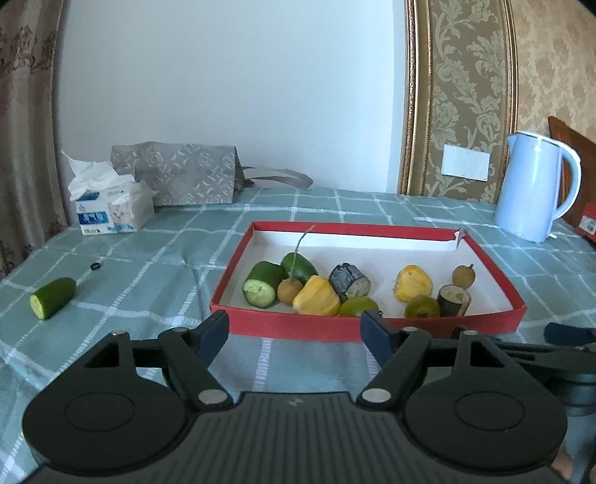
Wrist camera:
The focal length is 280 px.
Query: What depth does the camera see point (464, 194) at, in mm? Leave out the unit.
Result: 739
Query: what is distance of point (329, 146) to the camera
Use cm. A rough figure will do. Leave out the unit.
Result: 79
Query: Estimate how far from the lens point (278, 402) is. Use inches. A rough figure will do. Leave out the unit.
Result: 2
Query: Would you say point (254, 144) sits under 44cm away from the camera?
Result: no
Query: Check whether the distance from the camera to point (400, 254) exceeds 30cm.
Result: yes
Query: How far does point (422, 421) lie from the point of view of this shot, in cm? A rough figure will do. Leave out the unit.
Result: 5
